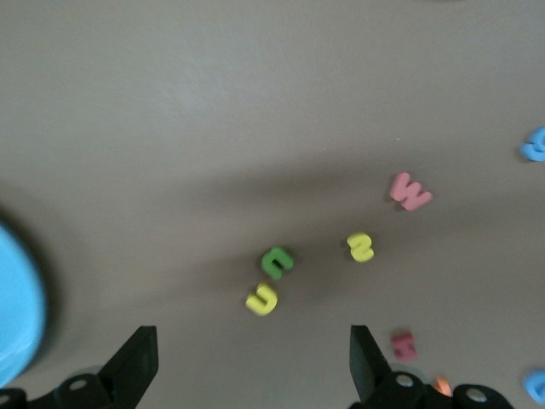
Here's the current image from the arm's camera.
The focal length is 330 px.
the blue plate at 21,289 offset left or right of the fingertips: 20.7 centimeters left
forward distance from fingertips along the tool axis to the blue plate at 21,289: 11.4 centimeters
